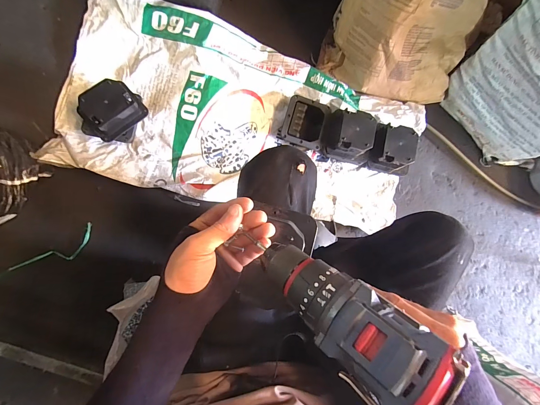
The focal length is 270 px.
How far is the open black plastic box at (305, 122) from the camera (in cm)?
82.8
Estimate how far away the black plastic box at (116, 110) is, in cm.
73.6
